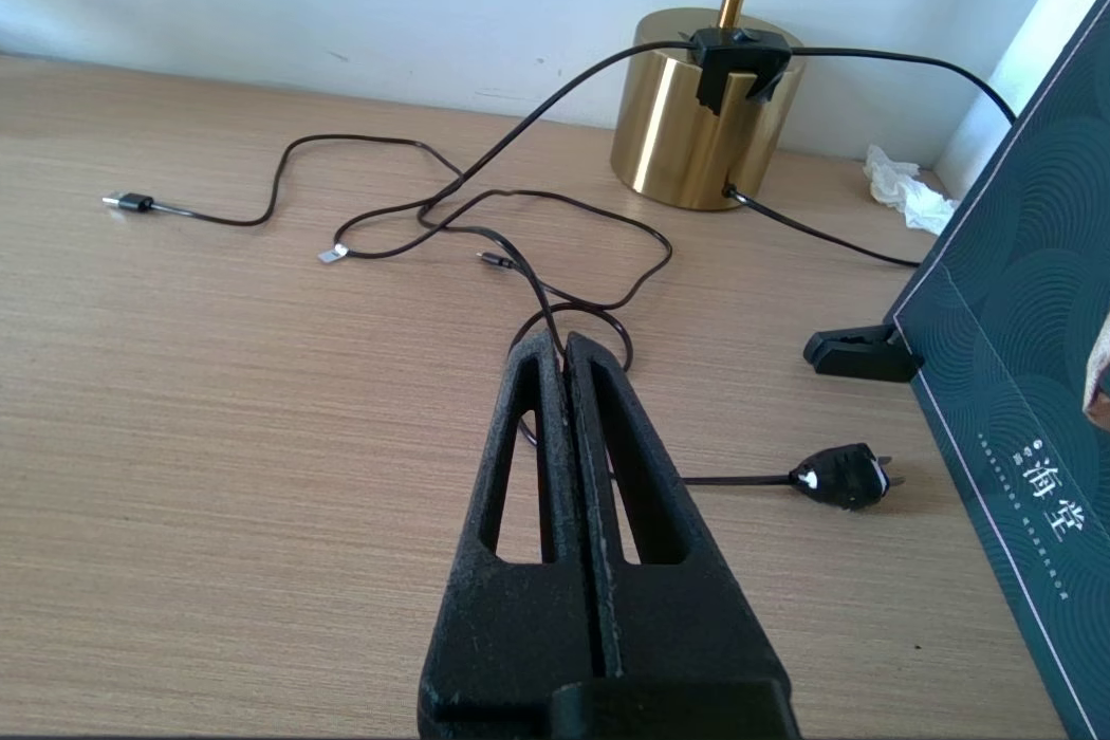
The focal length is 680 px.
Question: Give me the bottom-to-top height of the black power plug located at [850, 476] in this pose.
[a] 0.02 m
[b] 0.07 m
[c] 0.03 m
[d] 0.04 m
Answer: [a]

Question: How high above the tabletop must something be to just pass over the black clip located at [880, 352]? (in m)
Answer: 0.02 m

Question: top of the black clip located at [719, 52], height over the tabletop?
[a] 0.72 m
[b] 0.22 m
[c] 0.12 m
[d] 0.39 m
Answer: [c]

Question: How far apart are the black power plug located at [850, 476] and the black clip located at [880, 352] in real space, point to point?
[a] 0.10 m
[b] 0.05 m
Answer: [a]

